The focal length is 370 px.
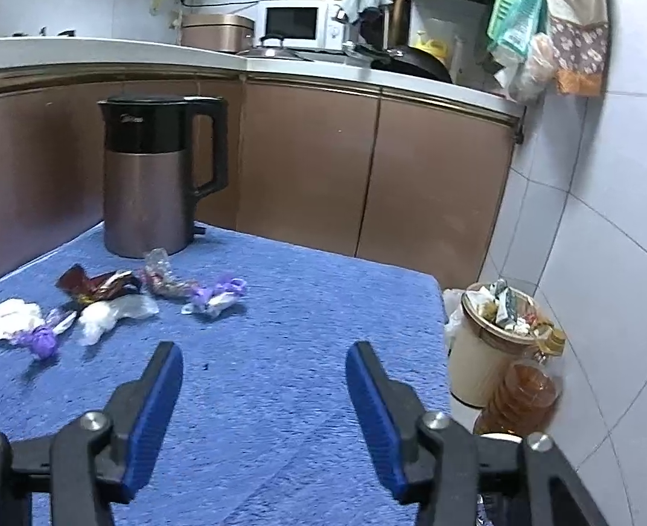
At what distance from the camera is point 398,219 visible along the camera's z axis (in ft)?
3.98

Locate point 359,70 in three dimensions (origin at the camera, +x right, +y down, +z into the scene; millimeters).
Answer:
(128, -583, 1027)

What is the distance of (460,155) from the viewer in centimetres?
108.7

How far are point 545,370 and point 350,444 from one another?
0.73 metres

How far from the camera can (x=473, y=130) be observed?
1043 mm

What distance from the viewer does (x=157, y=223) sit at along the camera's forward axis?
510 mm

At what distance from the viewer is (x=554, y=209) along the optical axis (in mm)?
920

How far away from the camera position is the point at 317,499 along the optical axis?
23.5 cm

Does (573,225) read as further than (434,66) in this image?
No

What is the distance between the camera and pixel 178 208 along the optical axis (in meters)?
0.53

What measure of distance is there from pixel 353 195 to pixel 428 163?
0.27 metres

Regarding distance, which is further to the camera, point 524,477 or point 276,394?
point 276,394

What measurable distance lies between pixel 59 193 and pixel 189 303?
315mm

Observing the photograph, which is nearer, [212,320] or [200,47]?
[212,320]

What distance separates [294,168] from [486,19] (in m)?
1.12

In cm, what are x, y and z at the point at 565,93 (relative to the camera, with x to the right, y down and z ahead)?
(59.6, -38.6, 67.7)

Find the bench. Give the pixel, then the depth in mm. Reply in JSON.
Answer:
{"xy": [270, 449], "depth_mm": 271}

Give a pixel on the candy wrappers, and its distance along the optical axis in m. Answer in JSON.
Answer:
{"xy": [116, 307], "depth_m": 0.362}

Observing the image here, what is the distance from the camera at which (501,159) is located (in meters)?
1.06
